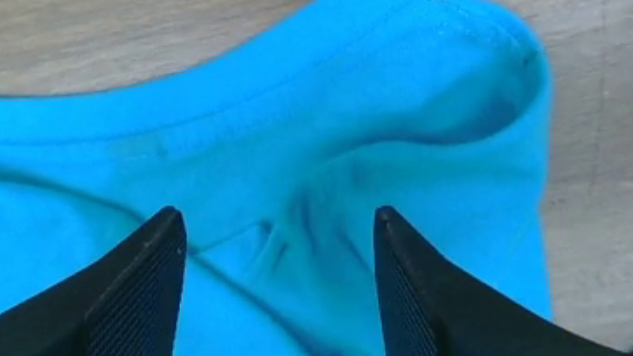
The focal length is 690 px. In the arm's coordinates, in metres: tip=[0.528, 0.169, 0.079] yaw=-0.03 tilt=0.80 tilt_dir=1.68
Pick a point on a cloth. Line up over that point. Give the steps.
Cloth: pixel (400, 93)
Where the gripper would land: (307, 186)
Gap right in the picture ≈ 0.026 m
Gap up in the picture ≈ 0.027 m
Picture right, in the arm's axes = (cos(yaw), sin(yaw)) = (cos(-0.03), sin(-0.03)) = (1.000, -0.030)
Picture up, in the arm's axes = (-sin(yaw), cos(yaw)) = (0.030, 1.000)
Move = gap right × picture right + gap up × picture up = 0.026 × (1.000, -0.030) + 0.027 × (0.030, 1.000) = (0.027, 0.026) m
Target = tip + move = (0.528, 0.169) + (0.027, 0.026) = (0.555, 0.195) m
Distance to move = √(0.027² + 0.026²) = 0.037 m
Already lined up (within 0.02 m)? 0.037 ≥ 0.02, so no
